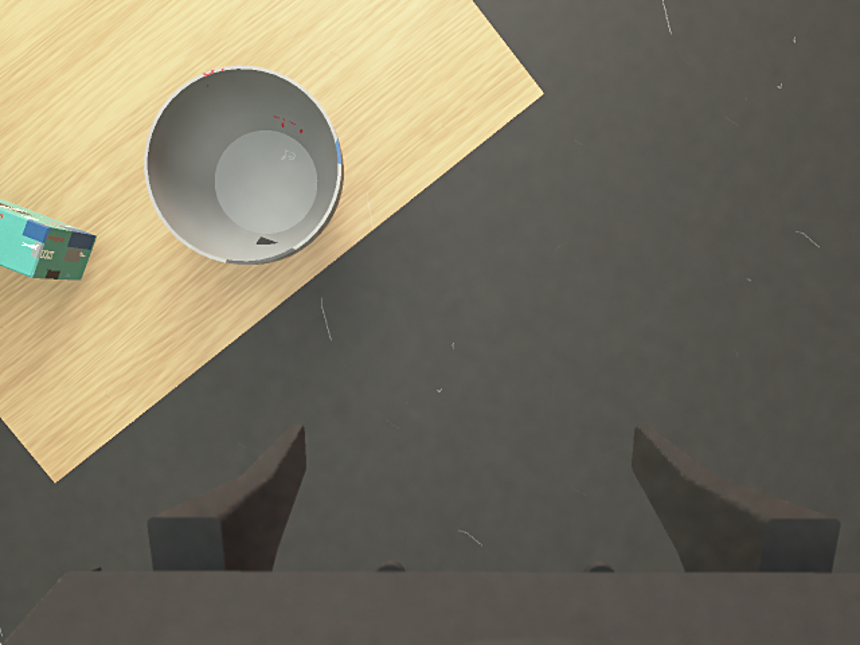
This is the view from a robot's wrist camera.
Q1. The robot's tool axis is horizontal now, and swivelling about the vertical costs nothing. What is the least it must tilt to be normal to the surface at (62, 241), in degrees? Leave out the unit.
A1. 0

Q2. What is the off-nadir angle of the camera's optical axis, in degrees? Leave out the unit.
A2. 2

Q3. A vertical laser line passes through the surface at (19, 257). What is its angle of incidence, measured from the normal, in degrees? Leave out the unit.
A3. 0

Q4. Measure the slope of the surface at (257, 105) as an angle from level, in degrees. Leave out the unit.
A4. 56

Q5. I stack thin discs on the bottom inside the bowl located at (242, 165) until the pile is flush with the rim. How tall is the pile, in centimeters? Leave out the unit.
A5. 4

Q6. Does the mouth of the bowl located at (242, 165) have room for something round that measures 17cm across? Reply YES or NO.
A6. NO.

